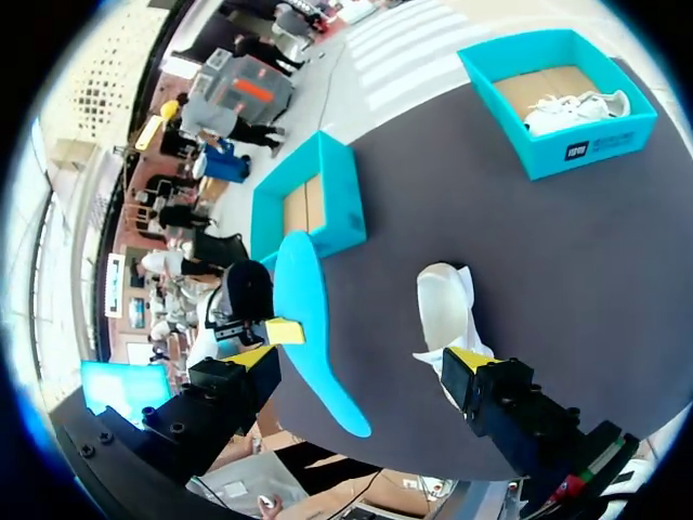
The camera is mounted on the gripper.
Measure the straight-line distance from the insole at [309, 291] to the spot at pixel [343, 134]. (in centimeters) Answer in JSON.
Answer: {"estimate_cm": 200.7}
Which sits in front relative to the camera, the insole at [309, 291] or the spot at pixel [303, 432]? Answer in JSON.
Answer: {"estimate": "insole at [309, 291]"}
what is distance of the spot at pixel [304, 186] to the camera
(in centimeters) Answer in JSON.
Answer: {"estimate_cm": 74.8}
whether the shoe at [445, 302] is farther from the viewer than the spot at pixel [426, 168]
Answer in JSON.
Answer: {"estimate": false}
